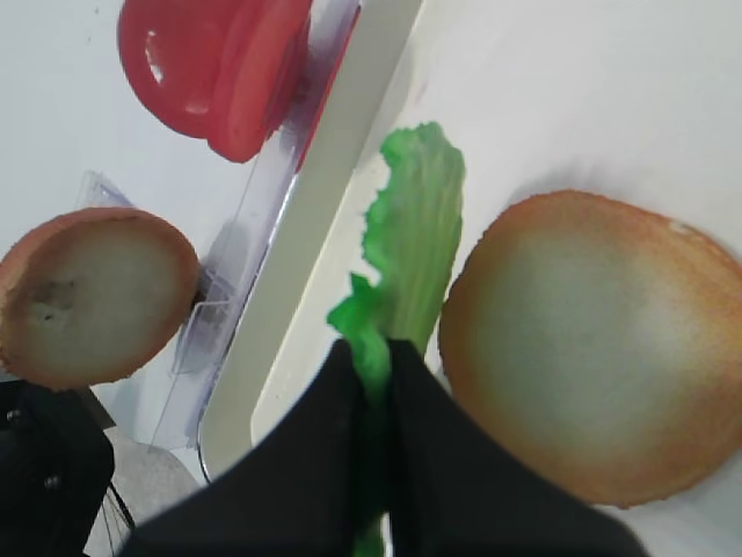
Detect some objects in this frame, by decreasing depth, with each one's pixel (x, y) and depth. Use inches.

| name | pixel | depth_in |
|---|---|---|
| clear plastic container | [75, 134] | 16.0 |
| red plastic object | [171, 51] | 8.7 |
| red plastic object | [263, 59] | 8.1 |

